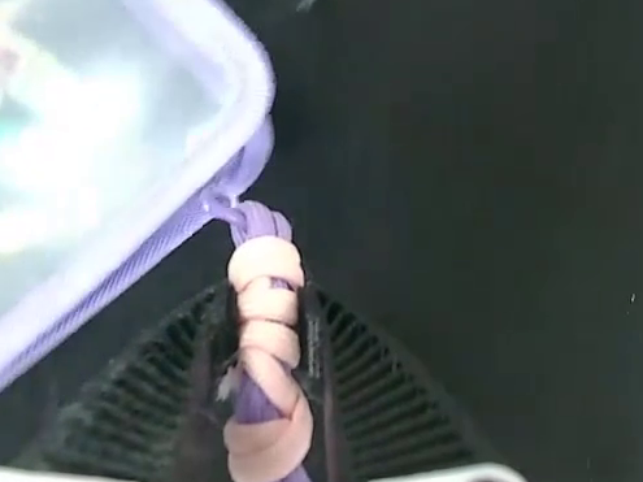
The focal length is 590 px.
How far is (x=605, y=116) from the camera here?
10.62 inches

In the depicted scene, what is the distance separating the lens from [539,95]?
262 mm

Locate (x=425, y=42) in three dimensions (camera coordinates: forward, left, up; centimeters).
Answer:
(24.8, -4.4, 8.4)

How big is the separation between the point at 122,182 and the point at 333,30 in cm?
10.4

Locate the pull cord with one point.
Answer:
[265, 352]

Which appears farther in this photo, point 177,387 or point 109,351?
point 109,351

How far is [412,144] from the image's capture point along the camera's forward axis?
0.25 m

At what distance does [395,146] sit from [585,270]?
10.6 cm

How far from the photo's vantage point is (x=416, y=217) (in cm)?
25.5

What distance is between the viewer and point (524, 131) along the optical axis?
0.26m

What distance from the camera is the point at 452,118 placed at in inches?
10.01

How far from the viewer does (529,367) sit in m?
0.27

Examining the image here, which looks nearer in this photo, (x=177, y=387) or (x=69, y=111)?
(x=177, y=387)

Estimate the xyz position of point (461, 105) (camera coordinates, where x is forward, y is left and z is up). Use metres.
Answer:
(0.254, -0.060, 0.058)

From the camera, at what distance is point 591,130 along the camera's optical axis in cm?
26.9

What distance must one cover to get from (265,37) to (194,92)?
0.04m

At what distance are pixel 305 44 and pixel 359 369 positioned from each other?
166 mm

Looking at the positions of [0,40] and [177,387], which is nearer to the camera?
[177,387]
